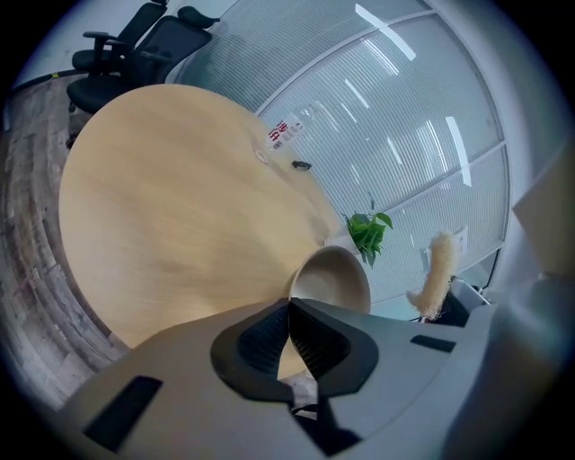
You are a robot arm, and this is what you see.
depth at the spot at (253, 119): 533 millimeters
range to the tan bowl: 157 millimeters
